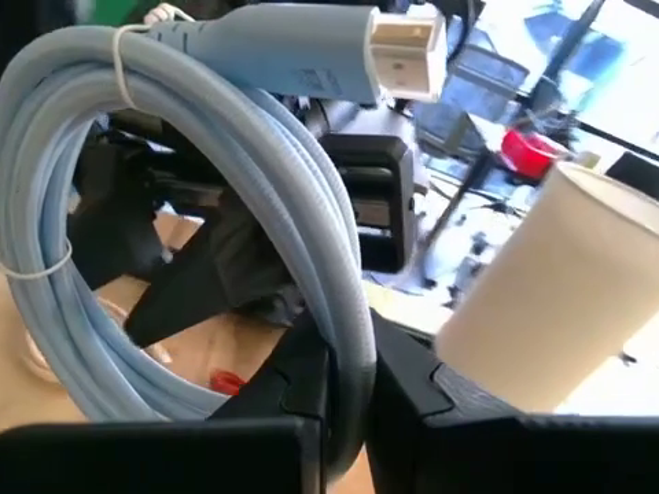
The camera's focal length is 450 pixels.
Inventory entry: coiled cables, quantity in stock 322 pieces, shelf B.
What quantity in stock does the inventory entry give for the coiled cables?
322 pieces
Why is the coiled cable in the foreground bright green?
It isn't green; the coiled cable is light blue.
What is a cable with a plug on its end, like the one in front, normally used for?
It is normally used to connect electronic devices so they can pass data or power.
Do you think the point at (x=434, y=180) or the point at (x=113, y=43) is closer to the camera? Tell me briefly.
Should be the point at (x=113, y=43).
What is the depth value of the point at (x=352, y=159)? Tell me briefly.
That's 0.159 m.
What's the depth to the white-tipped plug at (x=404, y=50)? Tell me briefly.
Roughly 0.076 m from the viewpoint.
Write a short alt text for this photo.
A coiled cable is held up close to the camera above a cluttered workspace.
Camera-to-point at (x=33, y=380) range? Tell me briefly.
The point at (x=33, y=380) sits about 0.483 m away.
